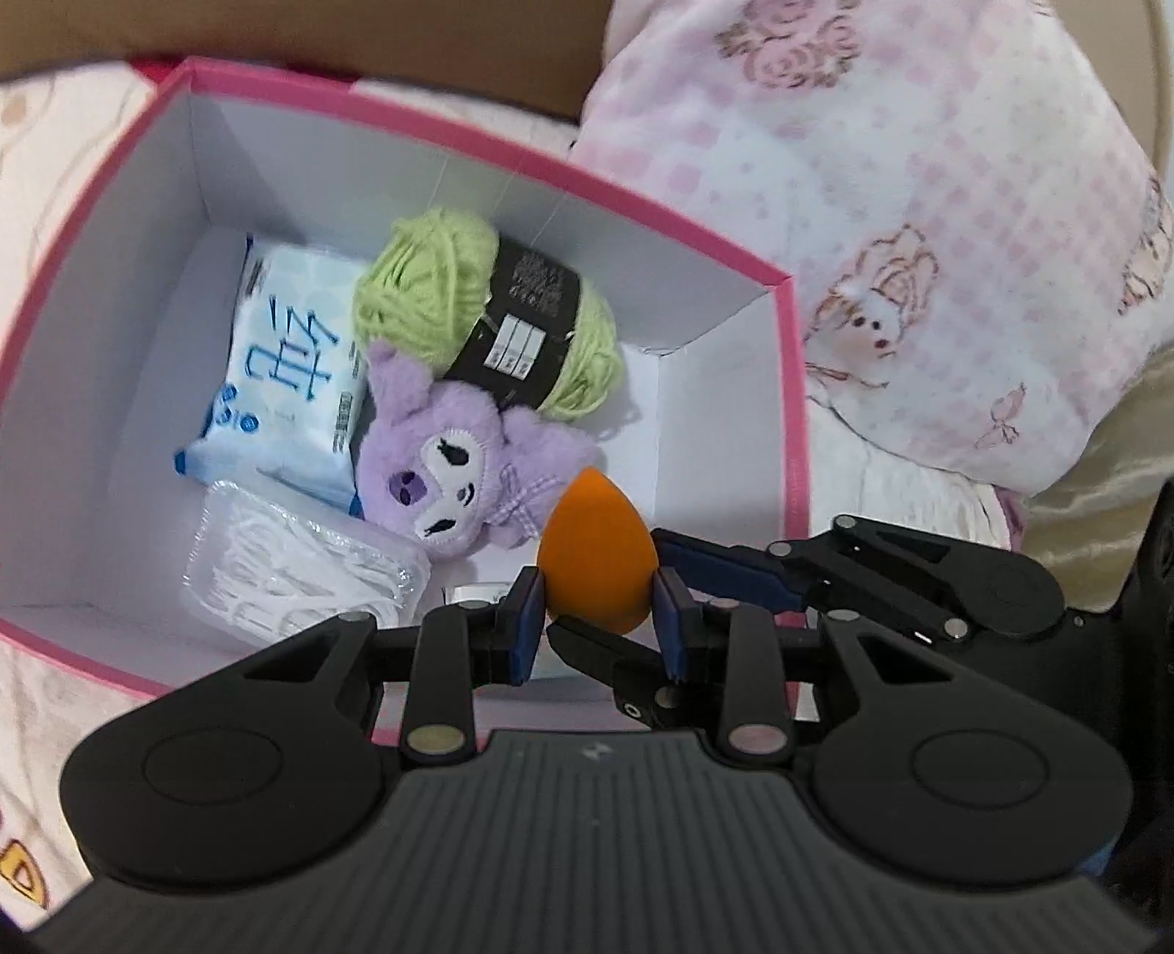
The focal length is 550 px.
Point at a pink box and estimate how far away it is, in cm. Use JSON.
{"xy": [266, 166], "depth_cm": 18.3}
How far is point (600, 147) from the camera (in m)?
0.25
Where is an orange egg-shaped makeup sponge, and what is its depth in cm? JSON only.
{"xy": [596, 555], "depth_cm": 15.7}
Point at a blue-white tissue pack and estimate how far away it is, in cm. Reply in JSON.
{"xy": [283, 415], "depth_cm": 19.7}
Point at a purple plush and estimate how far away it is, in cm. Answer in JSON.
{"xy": [446, 465], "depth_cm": 20.4}
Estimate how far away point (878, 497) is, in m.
0.40
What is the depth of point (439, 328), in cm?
19.1
